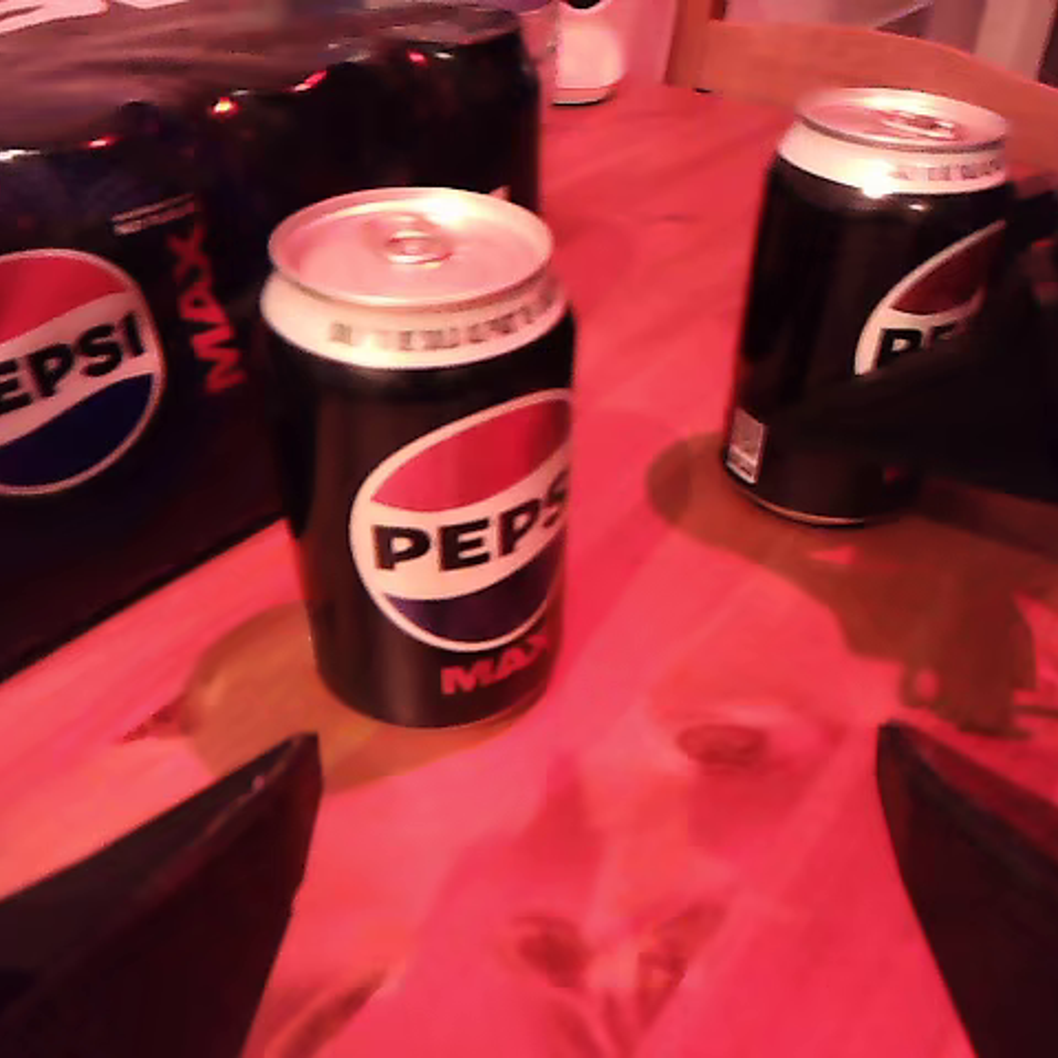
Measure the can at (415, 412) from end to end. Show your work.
Real span ~ 12.0 cm
Edge pixels: (405, 723), (423, 188)
Apparent span = sqrt((423 - 405)**2 + (723 - 188)**2) = 535 px
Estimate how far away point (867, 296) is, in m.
0.260
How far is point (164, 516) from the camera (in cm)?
27.3
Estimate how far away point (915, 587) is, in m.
0.295
